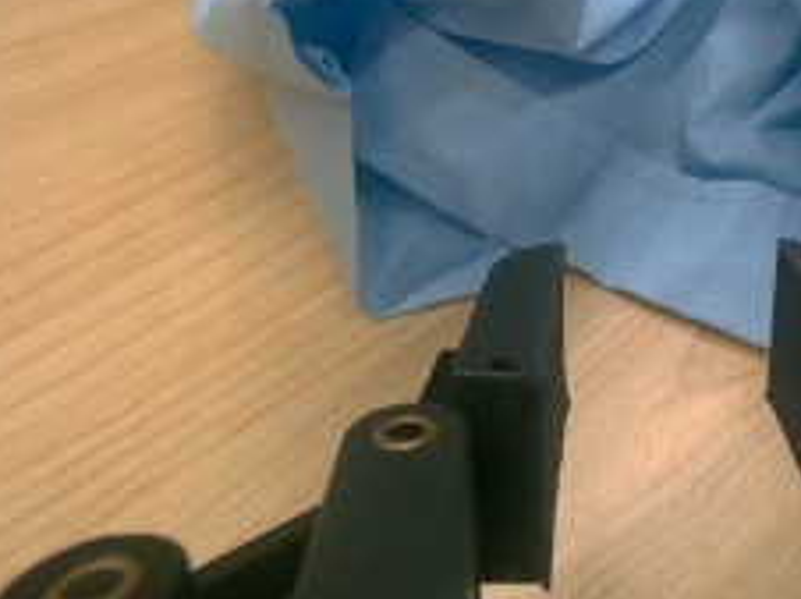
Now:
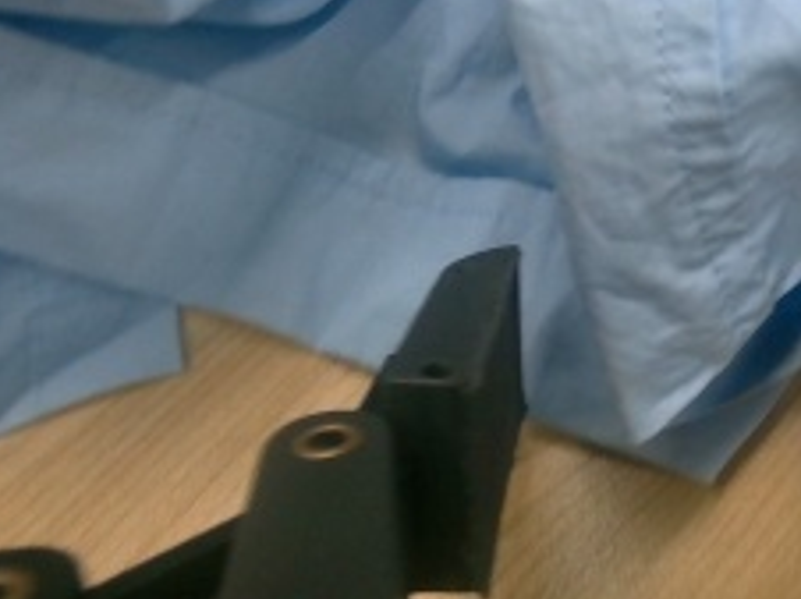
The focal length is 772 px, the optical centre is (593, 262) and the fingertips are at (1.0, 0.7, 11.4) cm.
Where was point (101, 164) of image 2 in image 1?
[483, 143]
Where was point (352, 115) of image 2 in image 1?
[636, 131]
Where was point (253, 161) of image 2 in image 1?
[571, 154]
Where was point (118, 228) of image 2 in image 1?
[485, 189]
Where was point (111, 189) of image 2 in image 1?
[487, 160]
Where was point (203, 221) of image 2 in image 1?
[541, 189]
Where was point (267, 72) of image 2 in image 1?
[585, 96]
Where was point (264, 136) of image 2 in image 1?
[581, 138]
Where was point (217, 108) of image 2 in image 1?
[555, 116]
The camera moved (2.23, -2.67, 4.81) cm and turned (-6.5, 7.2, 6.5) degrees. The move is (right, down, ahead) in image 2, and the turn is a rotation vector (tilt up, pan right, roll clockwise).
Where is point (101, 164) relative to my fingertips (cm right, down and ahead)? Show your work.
Match in image 1: (483, 143)
Lens distortion: small
Corrected for the turn = (483, 143) rotated by (6.5, -7.2, -6.5) degrees = (359, 67)
Shift in x = 359 - 101 = 258 px
Pixels from centre = 359 - 593 = -234 px
Depth = (focal length * move right - pixels from centre * move ahead) / shift = (772 * 2.23 - (-234) * 4.81) / 258 = (1721.56 - (-1125.54)) / 258 = 2847.1 / 258 = 11.0 cm
Right of the camera = (x - centre x) * depth / focal length = (101 - 593) * 11.0 / 772 = -7.0 cm
Down from the camera = (y - centre y) * depth / focal length = (164 - 262) * 11.0 / 772 = -1.4 cm
Offset = (right, down, depth) - fingertips = (-7.0, -1.4, 11.0) - (1.0, 0.7, 11.4) = (-8.0, -2.1, -0.4) cm
Would the fingertips close on that exact spot? no
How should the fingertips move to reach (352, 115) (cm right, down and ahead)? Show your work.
Match in image 1: (636, 131)
Lens distortion: small
Corrected for the turn = (636, 131) rotated by (6.5, -7.2, -6.5) degrees = (518, 40)
Shift in x = 518 - 352 = 166 px
Pixels from centre = 518 - 593 = -75 px
Depth = (focal length * move right - pixels from centre * move ahead) / shift = (772 * 2.23 - (-75) * 4.81) / 166 = (1721.56 - (-360.75)) / 166 = 2082.31 / 166 = 12.5 cm
Right of the camera = (x - centre x) * depth / focal length = (352 - 593) * 12.5 / 772 = -3.9 cm
Down from the camera = (y - centre y) * depth / focal length = (115 - 262) * 12.5 / 772 = -2.4 cm
Offset = (right, down, depth) - fingertips = (-3.9, -2.4, 12.5) - (1.0, 0.7, 11.4) = (-4.9, -3.1, 1.1) cm
Would the fingertips close on that exact spot? no
